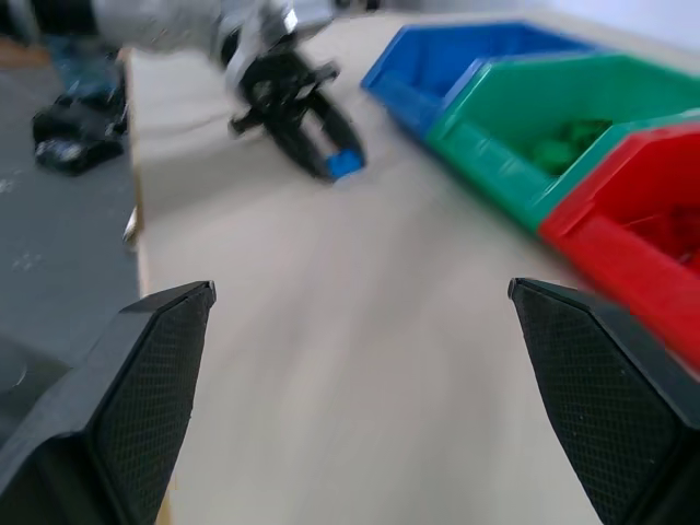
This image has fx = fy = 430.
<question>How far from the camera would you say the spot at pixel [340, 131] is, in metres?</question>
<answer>Approximately 0.330 metres.</answer>
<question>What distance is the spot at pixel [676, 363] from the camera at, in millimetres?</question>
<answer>Approximately 63 millimetres.</answer>
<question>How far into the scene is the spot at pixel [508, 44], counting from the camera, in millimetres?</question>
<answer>Approximately 428 millimetres.</answer>
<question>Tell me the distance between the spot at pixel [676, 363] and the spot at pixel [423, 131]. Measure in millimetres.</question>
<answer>Approximately 277 millimetres.</answer>
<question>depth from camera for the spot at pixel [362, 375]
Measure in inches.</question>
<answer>Approximately 7.5 inches.</answer>
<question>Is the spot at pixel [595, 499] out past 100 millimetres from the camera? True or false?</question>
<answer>False.</answer>
